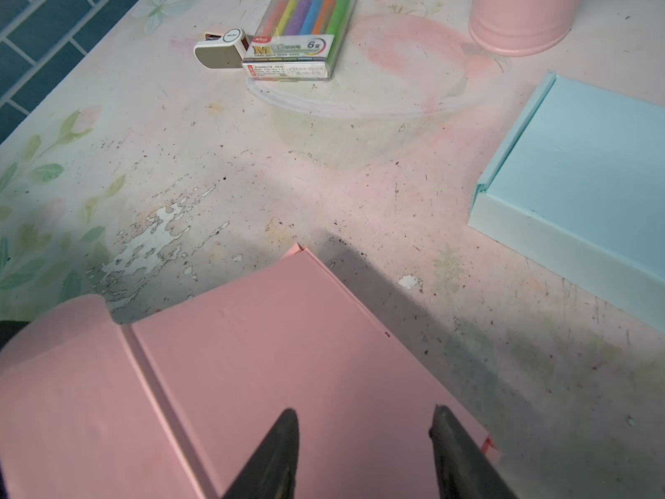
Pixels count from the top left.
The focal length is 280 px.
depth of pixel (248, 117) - 0.32 metres.
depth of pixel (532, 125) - 0.18 metres.
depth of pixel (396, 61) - 0.29 metres.
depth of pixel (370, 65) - 0.30 metres.
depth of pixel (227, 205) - 0.28 metres.
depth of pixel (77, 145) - 0.39 metres.
